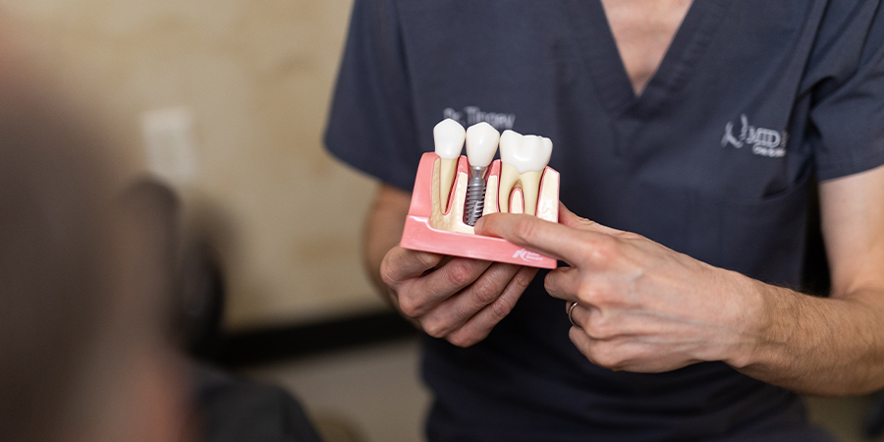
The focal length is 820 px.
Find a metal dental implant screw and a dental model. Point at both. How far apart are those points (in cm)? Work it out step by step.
Metal dental implant screw: pixel (474, 195), depth ≈ 54.4 cm
Dental model: pixel (479, 193), depth ≈ 54.4 cm
Gap across the image ≈ 0.4 cm
Depth gap = 54.4 − 54.4 = 0.0 cm
Straight-line distance = √(gap across the image² + depth gap²) = √(0.4² + 0.0²) = 0.4 cm
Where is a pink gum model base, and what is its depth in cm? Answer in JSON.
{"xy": [463, 239], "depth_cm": 50.8}
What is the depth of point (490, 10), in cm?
65.9
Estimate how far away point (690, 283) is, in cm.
47.8
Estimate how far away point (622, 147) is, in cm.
64.9
